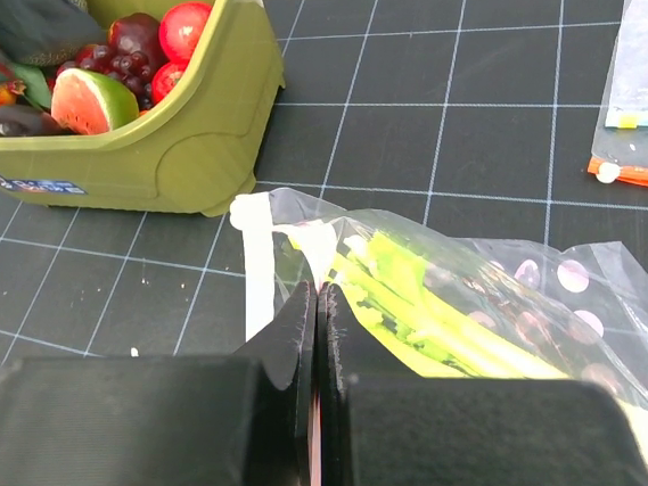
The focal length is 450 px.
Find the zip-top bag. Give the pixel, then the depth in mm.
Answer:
(473, 302), 330 mm

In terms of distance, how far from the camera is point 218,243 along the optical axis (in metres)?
0.47

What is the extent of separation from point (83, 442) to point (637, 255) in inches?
16.43

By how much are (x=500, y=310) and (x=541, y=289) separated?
0.152 feet

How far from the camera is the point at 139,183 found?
40.5 centimetres

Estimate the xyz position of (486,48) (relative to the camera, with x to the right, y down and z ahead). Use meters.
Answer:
(0.177, -0.211, 0.480)

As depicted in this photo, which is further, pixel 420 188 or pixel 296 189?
pixel 296 189

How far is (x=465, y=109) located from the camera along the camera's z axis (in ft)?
1.49

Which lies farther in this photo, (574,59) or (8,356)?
(8,356)

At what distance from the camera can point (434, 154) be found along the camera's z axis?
0.44 metres

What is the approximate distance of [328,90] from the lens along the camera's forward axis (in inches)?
20.35

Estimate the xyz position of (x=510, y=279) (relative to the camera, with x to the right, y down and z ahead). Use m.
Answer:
(0.150, 0.029, 0.356)

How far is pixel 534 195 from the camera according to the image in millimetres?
396

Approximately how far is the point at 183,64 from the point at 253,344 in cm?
44.8

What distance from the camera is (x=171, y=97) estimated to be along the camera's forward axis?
325 millimetres

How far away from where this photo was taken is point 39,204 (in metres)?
0.53

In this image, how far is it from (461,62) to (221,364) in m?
0.52

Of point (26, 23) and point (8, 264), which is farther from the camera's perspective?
point (8, 264)
